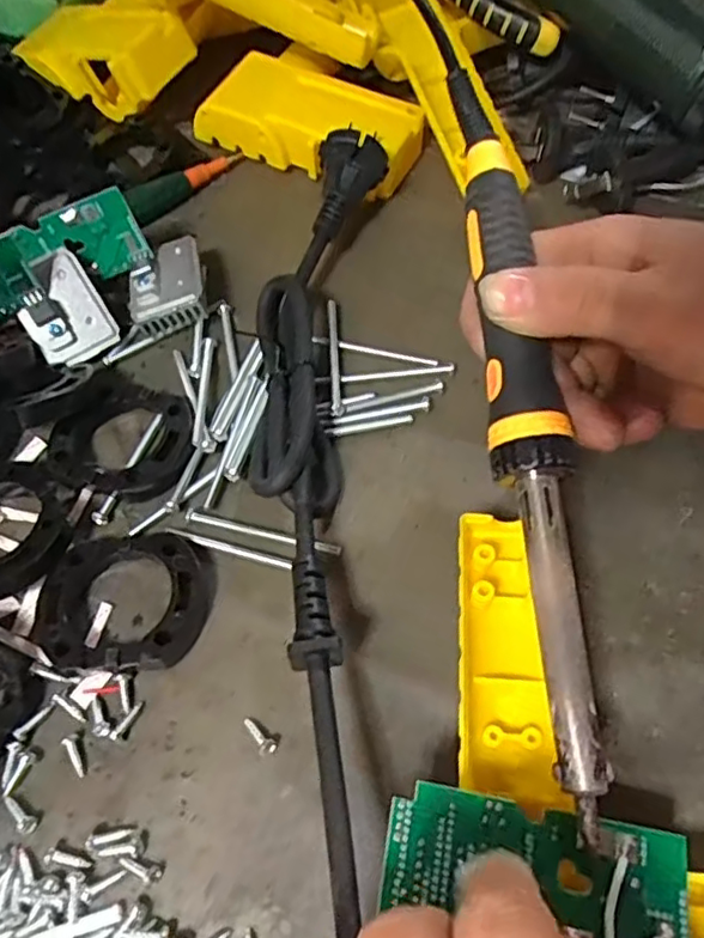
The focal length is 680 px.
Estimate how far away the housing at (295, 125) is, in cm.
36.8
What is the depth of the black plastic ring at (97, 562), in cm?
24.8
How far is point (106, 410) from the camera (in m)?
0.27
